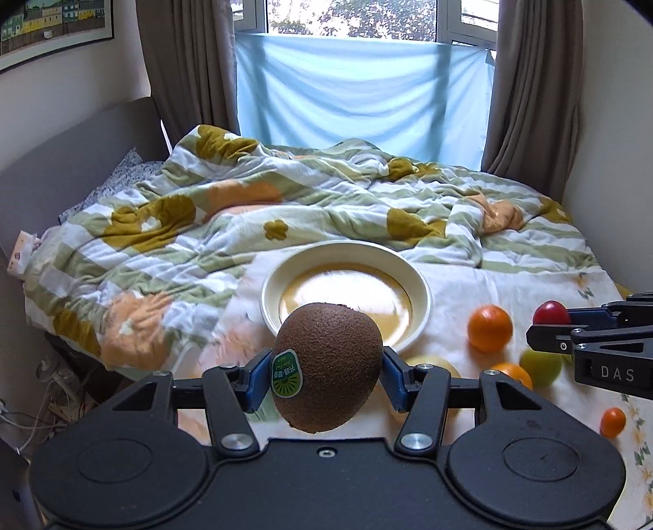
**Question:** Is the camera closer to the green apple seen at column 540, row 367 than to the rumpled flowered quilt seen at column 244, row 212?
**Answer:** yes

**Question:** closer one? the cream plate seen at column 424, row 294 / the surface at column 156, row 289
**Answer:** The cream plate seen at column 424, row 294 is the nearer one.

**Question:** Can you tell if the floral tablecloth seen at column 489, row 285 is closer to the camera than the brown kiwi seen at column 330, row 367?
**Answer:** no

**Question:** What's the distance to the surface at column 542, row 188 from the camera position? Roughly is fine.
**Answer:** The depth is 118 cm.

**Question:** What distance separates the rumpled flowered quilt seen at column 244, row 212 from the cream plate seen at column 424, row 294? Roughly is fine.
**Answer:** About 61 cm apart.

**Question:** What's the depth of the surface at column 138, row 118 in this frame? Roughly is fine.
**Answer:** Its depth is about 109 cm.

